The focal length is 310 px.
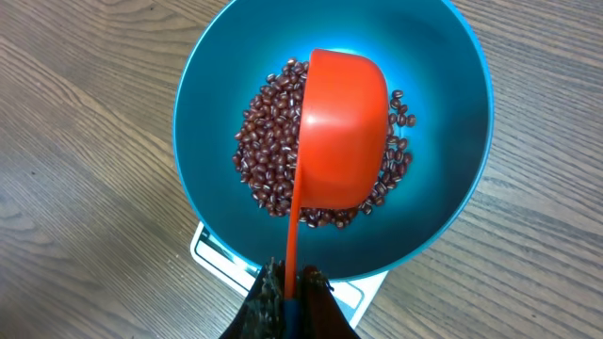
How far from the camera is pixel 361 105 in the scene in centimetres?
11.2

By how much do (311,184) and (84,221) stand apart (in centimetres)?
32.1

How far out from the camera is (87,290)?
0.321 meters

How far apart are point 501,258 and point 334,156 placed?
182mm

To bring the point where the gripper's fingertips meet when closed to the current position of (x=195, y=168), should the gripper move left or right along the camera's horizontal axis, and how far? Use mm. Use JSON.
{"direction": "left", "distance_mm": 63}

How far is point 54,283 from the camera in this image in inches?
13.16

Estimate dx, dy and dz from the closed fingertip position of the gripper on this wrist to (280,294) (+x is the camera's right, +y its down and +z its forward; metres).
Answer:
(-0.004, -0.005, -0.023)

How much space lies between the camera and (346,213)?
8.13 inches

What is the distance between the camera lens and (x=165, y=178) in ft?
0.989

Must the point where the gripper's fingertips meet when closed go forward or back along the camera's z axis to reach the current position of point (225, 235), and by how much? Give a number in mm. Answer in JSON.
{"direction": "forward", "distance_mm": 76}

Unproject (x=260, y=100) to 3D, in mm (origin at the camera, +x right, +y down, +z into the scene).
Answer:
(-28, -49, 220)

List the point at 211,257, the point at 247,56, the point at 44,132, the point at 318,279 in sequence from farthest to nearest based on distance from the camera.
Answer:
the point at 44,132, the point at 211,257, the point at 247,56, the point at 318,279

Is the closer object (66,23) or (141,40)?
(141,40)

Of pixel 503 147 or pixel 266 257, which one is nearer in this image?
pixel 266 257

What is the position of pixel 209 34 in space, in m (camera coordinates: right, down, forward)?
(-0.052, -0.078, 0.177)

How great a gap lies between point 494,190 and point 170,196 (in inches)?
11.02

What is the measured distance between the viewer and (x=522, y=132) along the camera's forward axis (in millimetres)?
219

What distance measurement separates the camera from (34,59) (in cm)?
36.6

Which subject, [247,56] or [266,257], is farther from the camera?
[247,56]

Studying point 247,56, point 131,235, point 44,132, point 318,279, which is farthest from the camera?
point 44,132

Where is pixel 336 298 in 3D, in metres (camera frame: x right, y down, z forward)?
(0.028, 0.097, 0.228)

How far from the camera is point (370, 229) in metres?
0.192

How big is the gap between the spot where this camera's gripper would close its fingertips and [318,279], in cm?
1.7

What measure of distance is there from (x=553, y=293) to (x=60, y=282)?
17.88 inches

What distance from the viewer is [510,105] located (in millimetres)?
222

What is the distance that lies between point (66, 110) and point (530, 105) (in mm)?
451

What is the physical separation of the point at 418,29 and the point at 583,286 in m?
0.203
